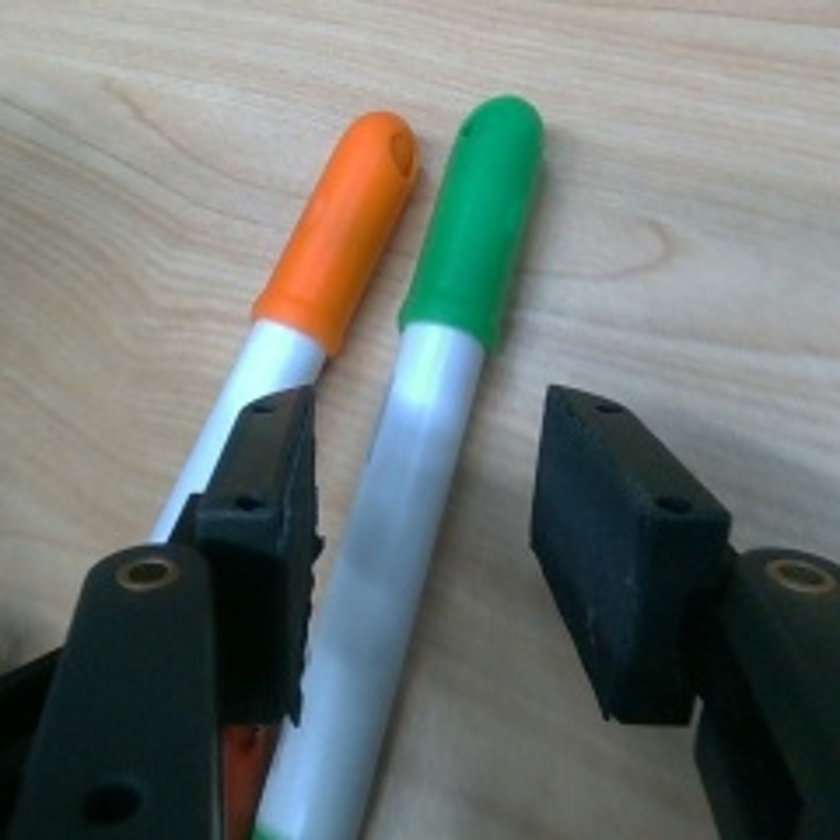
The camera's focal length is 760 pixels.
When swapping the green cap at (x=481, y=218) and the green marker at (x=320, y=782), which object travels toward the right of the frame: the green cap at (x=481, y=218) or the green marker at (x=320, y=782)?
A) the green marker B) the green cap
=> A
Trimming the picture from its right side, which would disappear sooner: the orange marker at (x=330, y=257) or the green cap at (x=481, y=218)?
A) the green cap B) the orange marker
=> A
